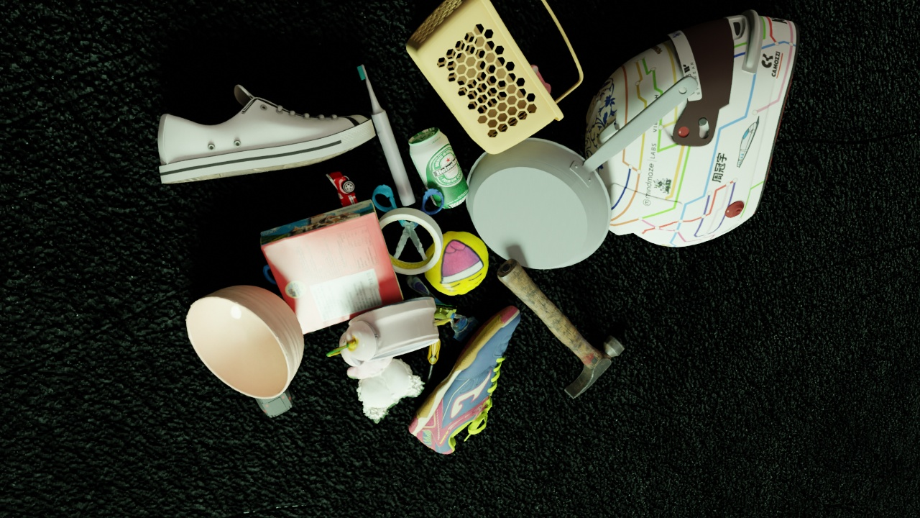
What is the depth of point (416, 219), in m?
0.87
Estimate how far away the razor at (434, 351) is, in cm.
95.8
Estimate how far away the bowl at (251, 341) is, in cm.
81.1
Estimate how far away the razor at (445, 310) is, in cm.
95.2
